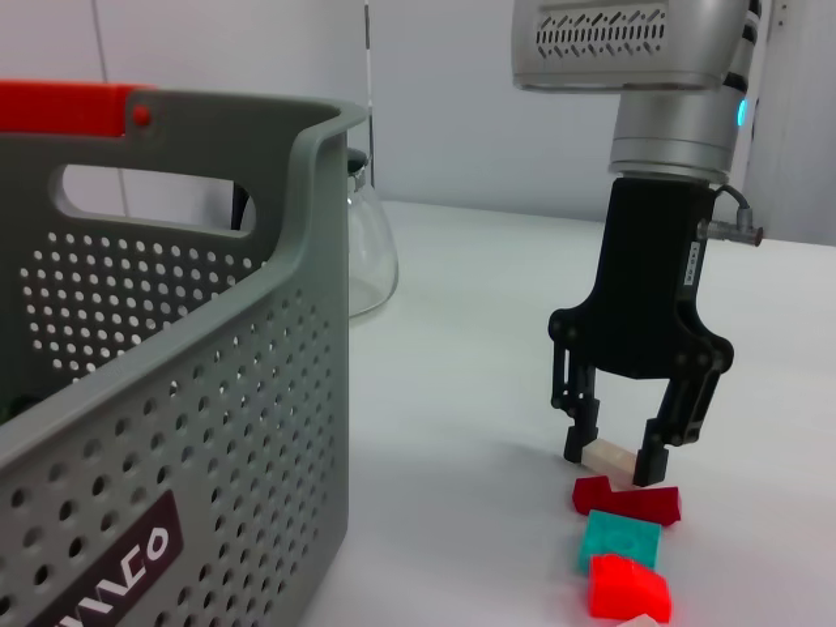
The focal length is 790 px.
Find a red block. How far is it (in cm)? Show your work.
Position in the image: (657, 506)
Endpoints: (574, 492), (680, 508)
Span in the image = sqrt((680 - 574)^2 + (508 - 492)^2) = 107 px
True span ≈ 4.8 cm
Depth = focal length * true span / span in the image = 790 * 4.8 / 107 = 35.4 cm
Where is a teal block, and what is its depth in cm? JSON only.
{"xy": [631, 538], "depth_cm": 35.2}
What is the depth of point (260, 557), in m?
0.27
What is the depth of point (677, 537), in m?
0.37
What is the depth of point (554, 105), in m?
0.81
